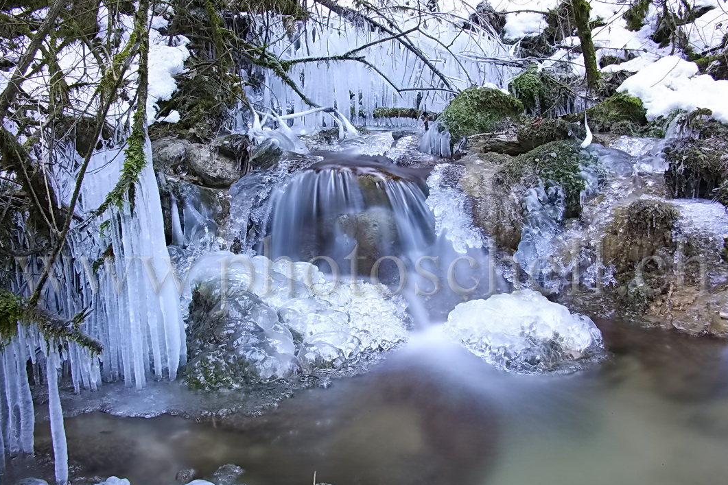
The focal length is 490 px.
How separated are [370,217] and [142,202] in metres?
2.55

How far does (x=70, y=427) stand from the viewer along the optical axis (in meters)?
2.67

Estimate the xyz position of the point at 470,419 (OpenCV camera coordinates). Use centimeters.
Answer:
(64, 107, 296)

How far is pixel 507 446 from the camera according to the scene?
2.72m

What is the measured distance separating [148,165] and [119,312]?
0.86 meters

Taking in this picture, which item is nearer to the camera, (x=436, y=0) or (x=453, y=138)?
(x=436, y=0)

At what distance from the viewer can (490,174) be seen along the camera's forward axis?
520cm

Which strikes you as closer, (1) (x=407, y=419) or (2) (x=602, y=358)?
(1) (x=407, y=419)

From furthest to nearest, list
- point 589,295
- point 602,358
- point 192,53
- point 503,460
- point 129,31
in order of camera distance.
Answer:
1. point 192,53
2. point 129,31
3. point 589,295
4. point 602,358
5. point 503,460

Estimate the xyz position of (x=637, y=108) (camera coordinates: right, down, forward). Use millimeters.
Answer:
(3435, -1683, 6206)

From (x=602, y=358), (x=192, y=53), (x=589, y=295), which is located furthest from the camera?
(x=192, y=53)

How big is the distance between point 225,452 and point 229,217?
2.78 meters

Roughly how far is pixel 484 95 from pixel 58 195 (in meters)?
5.26

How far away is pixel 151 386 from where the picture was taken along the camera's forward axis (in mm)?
3075

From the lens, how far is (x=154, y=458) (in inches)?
98.3

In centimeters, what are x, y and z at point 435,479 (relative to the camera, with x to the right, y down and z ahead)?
(35, 117, 244)

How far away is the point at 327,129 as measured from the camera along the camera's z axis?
7485 mm

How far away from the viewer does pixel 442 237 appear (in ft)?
16.1

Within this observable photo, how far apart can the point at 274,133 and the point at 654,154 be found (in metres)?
4.22

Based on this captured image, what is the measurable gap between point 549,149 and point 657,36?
5.07 metres

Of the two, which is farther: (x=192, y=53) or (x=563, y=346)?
(x=192, y=53)

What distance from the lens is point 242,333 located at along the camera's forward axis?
3.50 meters

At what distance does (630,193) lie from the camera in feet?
16.0
